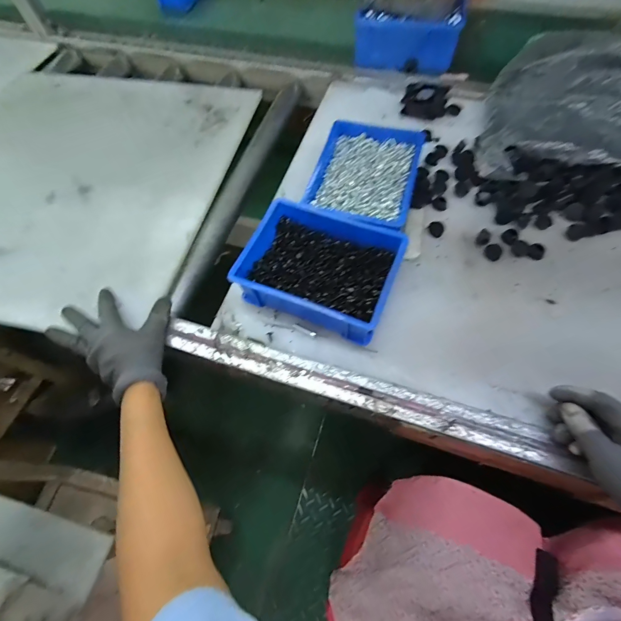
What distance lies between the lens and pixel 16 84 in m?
0.758

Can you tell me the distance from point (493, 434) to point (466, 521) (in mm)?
165

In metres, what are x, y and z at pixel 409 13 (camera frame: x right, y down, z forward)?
(0.176, -0.530, 0.593)

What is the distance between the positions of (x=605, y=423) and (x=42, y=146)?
964mm

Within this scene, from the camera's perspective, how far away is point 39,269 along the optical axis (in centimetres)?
50.8

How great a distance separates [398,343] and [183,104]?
63.1 centimetres

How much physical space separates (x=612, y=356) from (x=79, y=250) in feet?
2.524

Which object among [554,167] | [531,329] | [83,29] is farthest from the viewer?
[83,29]

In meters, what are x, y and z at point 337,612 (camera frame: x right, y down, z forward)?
(0.037, 0.414, 0.456)

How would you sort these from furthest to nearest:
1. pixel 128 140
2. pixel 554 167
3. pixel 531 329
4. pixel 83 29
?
1. pixel 83 29
2. pixel 128 140
3. pixel 554 167
4. pixel 531 329

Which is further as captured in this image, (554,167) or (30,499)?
(30,499)

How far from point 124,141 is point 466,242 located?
2.096 ft

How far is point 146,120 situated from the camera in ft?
2.139

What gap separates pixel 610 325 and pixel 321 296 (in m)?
0.379

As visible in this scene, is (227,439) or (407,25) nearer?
(407,25)

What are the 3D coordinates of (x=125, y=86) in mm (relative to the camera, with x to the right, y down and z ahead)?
(-397, -482, 713)

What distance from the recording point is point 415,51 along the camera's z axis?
2.095 feet

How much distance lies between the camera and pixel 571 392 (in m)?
0.353

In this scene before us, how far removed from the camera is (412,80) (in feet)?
2.128

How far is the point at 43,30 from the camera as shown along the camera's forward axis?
81.2 cm

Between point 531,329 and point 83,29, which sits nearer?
point 531,329

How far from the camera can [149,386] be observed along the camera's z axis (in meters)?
0.396

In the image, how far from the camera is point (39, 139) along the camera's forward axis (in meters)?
0.649
